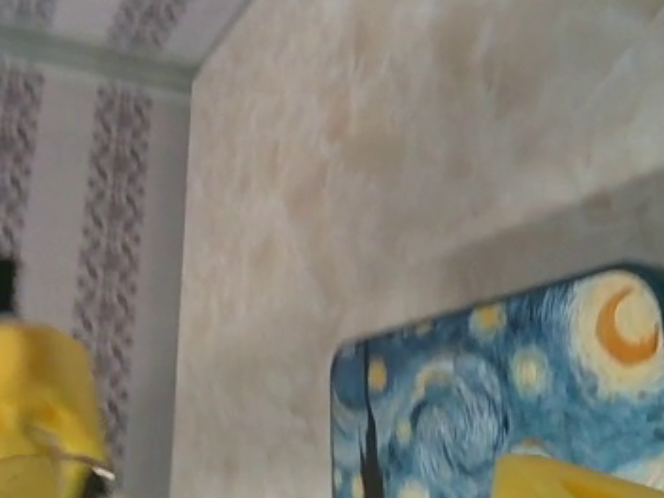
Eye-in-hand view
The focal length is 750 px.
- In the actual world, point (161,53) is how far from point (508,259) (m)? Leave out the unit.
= 0.658
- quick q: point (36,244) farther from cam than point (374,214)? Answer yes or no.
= yes
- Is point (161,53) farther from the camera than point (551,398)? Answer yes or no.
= yes
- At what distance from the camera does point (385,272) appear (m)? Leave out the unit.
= 0.447
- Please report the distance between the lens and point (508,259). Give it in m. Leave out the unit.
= 0.356
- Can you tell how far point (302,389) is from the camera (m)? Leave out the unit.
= 0.522
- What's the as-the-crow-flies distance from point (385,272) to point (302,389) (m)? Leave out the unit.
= 0.124
